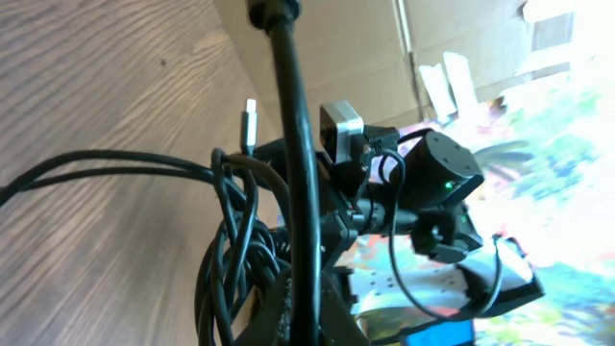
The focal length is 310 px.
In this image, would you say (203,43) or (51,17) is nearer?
(51,17)

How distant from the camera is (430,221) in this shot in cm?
34.1

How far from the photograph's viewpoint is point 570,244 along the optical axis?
1.274 meters

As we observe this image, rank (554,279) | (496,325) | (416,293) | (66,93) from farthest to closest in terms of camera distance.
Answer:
(496,325) → (554,279) → (416,293) → (66,93)

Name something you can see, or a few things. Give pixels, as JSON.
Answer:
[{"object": "silver plug", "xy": [251, 123]}, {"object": "cables", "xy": [232, 269]}]

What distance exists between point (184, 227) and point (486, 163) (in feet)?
3.309

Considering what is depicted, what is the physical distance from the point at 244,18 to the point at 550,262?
5.053ft

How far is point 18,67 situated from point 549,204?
1.463m

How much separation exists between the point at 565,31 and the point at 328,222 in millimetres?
954

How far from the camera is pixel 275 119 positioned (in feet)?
3.128

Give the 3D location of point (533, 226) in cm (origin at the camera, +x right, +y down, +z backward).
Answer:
(88.3, 20.7, -121.4)

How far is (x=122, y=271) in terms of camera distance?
1.013 ft

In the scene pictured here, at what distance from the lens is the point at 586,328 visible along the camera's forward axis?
168.5cm

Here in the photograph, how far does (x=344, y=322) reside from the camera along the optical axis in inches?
2.43

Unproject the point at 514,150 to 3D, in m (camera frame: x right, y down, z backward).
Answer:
(0.682, -0.077, -1.027)

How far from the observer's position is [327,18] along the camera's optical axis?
0.784 metres

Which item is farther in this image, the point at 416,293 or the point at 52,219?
the point at 416,293

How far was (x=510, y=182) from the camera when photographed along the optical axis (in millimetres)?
1100
